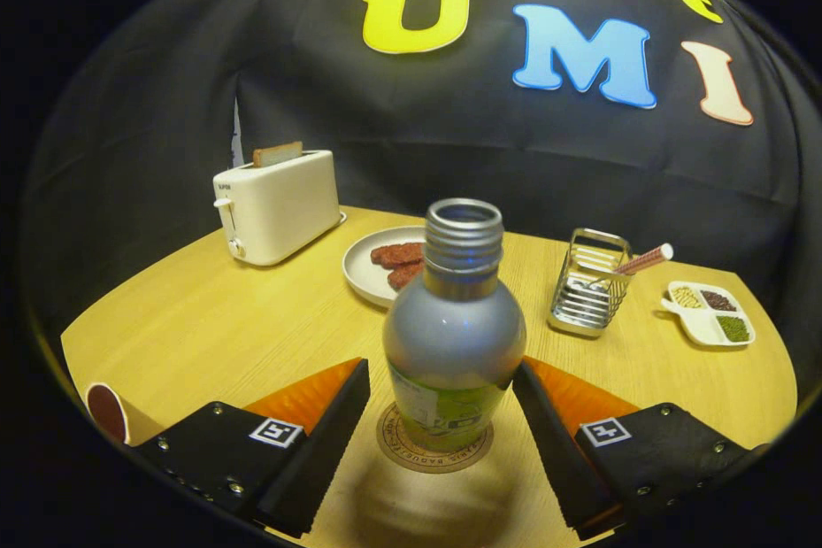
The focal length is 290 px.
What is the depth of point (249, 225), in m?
0.370
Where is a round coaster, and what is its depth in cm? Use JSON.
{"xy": [431, 459], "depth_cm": 14.7}
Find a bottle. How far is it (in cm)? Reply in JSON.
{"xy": [455, 336], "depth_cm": 9.2}
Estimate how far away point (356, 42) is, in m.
0.531
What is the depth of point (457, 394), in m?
0.099
